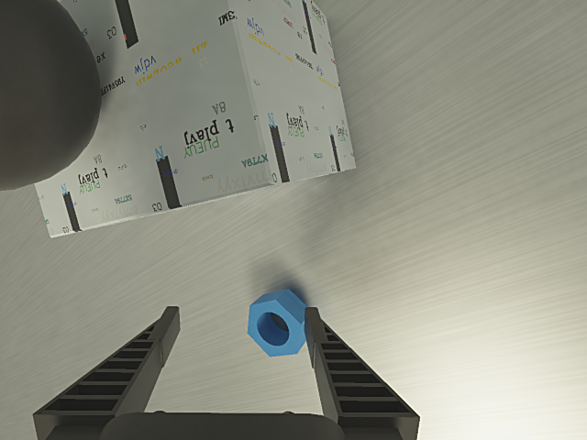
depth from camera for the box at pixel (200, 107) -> Approximately 3.1 in.
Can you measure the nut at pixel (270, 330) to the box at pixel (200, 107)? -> Approximately 5.8 in.
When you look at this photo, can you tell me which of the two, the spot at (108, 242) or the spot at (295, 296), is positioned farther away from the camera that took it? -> The spot at (108, 242).
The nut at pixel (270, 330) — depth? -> Approximately 7.5 in.
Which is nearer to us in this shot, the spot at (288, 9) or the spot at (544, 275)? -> The spot at (288, 9).
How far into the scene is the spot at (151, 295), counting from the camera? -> Approximately 9.4 in.
